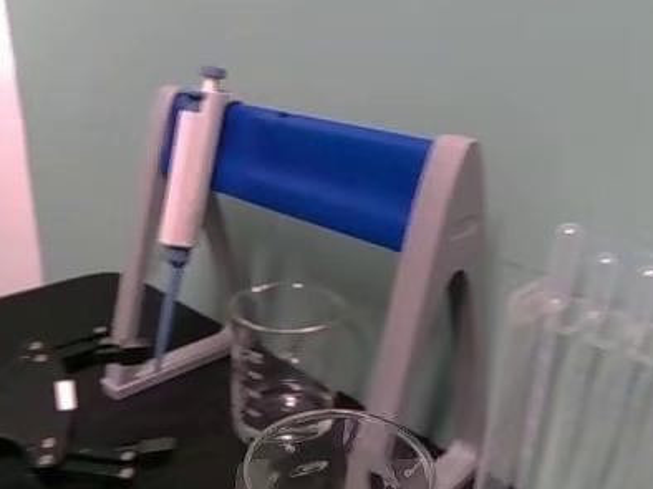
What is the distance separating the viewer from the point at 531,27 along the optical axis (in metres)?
0.421

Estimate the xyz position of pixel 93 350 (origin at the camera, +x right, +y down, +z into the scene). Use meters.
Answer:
(-0.145, 0.066, 0.398)

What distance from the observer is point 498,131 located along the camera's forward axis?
17.84 inches

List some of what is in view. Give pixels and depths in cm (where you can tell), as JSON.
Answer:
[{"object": "pipette", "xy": [184, 198], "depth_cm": 49.4}, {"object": "flask", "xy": [337, 483]}]

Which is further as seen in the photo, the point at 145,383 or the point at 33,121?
the point at 33,121

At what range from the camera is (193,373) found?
0.629 metres

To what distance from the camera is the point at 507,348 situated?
39.4 centimetres

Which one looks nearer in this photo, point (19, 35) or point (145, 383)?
point (145, 383)

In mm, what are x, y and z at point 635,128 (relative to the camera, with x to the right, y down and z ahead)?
(180, -67, 390)

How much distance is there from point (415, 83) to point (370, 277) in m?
0.169

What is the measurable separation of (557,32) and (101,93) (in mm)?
590

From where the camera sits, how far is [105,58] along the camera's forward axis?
795 mm

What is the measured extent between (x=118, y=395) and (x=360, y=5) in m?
0.390

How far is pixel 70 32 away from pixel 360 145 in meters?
0.584

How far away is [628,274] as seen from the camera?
0.358m

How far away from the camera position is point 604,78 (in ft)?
1.302

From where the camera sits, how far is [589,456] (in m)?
0.450

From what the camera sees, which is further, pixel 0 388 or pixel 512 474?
pixel 512 474
